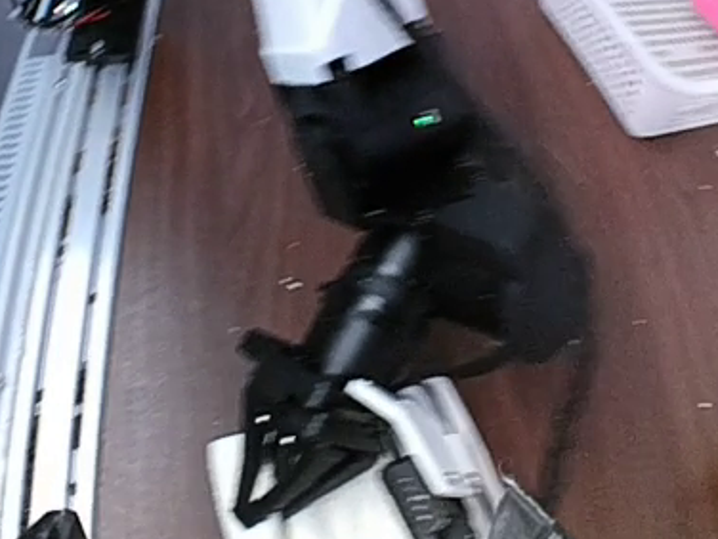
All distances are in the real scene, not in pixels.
How far does the spot at pixel [277, 157] sit from the spot at pixel [688, 532]? Tell me briefly. Estimated: 40.3 cm.
I need to know which is nearer the camera, the spot at pixel [207, 471] or the spot at pixel [84, 54]. Tell me briefly. The spot at pixel [207, 471] is nearer the lens.
distance from camera to the spot at pixel [109, 75]? Tell me briefly. That's 52.0 cm.
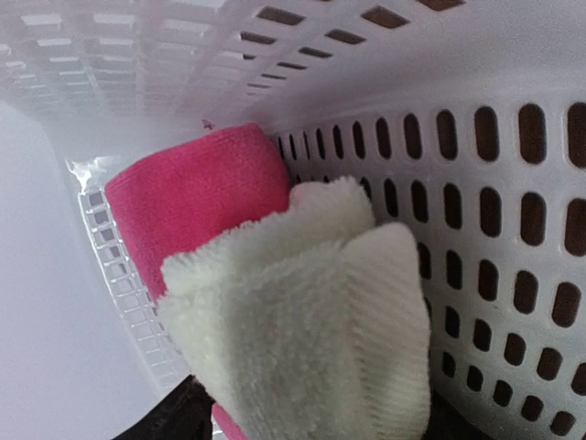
How far does the spot at pixel [158, 410] sit from the spot at pixel [289, 224]? Tell me briefly. Estimated: 6.0 cm.
I need to know which is nearer the camera, the spot at pixel [289, 224] or the spot at pixel [51, 322]. Tell me briefly. The spot at pixel [289, 224] is nearer the lens.
distance from camera to the spot at pixel [49, 324]? Tell me briefly. That's 16.1 cm.
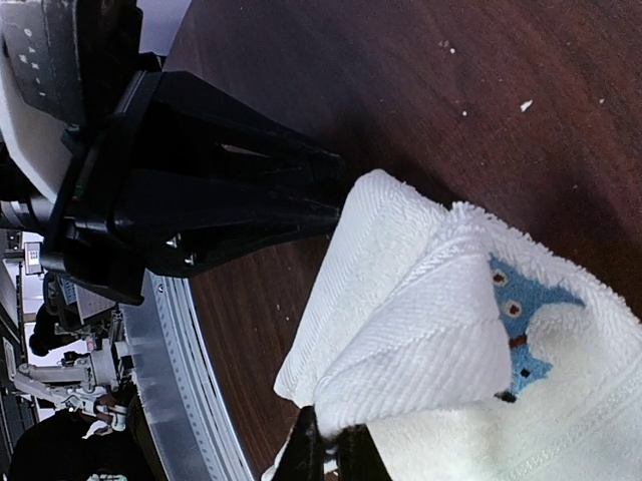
How far does the spot at pixel [351, 209] sit from the spot at pixel [345, 162]? Tell me briefly. Estimated: 3.0 cm.
I need to know which is nearer the camera, the spot at pixel [351, 209] or the spot at pixel [266, 444]. Tell me briefly. The spot at pixel [351, 209] is nearer the lens.
distance from camera to the spot at pixel [427, 123]? Tell me briefly. That's 11.2 cm.
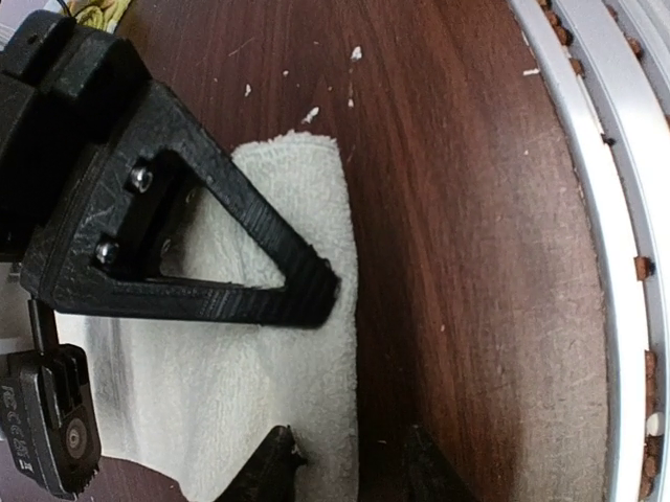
How far does the spot at pixel [119, 78] sit from the spot at pixel [130, 300]? Tell me briefly. Estimated: 5.4 cm.
I need to know which is nearer the camera, the spot at pixel [119, 78] or the spot at pixel [325, 95]. Tell me briefly. The spot at pixel [119, 78] is nearer the lens.
distance from camera to the spot at pixel [277, 372]? Tell me briefly. That's 10.3 cm.
